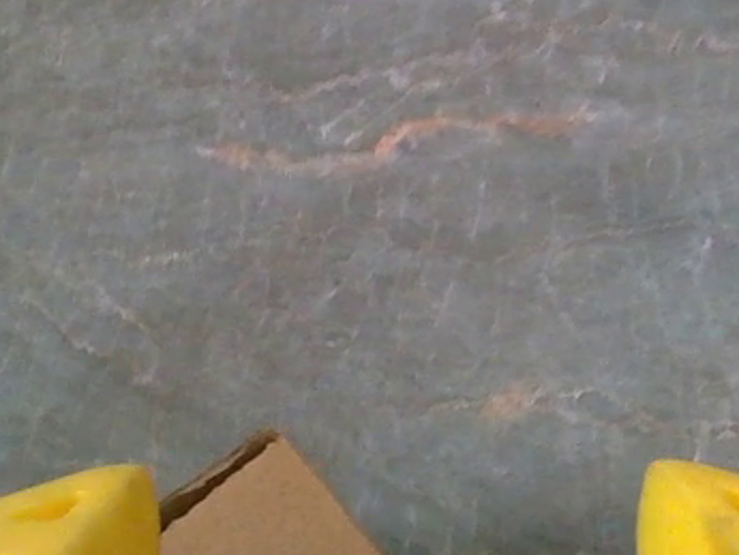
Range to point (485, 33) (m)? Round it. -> 0.32 m
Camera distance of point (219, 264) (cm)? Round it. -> 35 cm
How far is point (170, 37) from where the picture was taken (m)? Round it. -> 0.41 m
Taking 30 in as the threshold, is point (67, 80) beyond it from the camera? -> No
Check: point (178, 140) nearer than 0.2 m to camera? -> No
